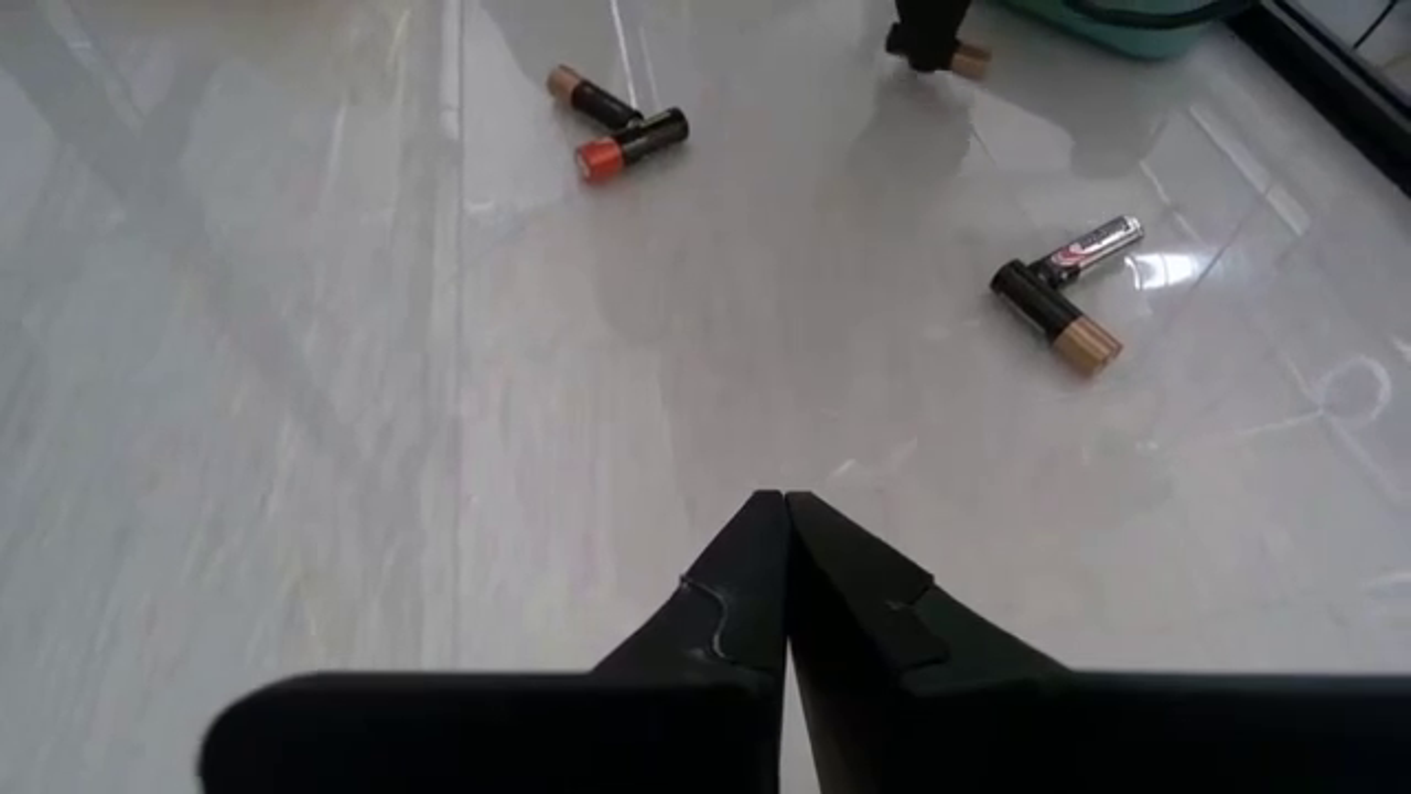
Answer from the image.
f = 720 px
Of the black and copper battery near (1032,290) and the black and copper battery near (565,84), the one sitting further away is the black and copper battery near (565,84).
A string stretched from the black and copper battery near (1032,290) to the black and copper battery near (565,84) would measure 0.21 m.
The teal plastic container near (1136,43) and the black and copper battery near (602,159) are 0.27 m apart.
